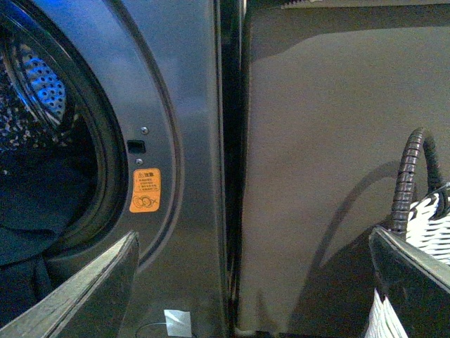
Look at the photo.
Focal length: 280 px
how much further does the gripper need to advance to be level with the grey-and-white woven basket @ (433, 226)
a. 5.7 in
b. 3.9 in
Answer:
a.
What lateral offset do the fingertips have to make up to be aligned with the grey-and-white woven basket @ (433, 226)?
a. right by 8.1 in
b. left by 8.1 in
Answer:
a.
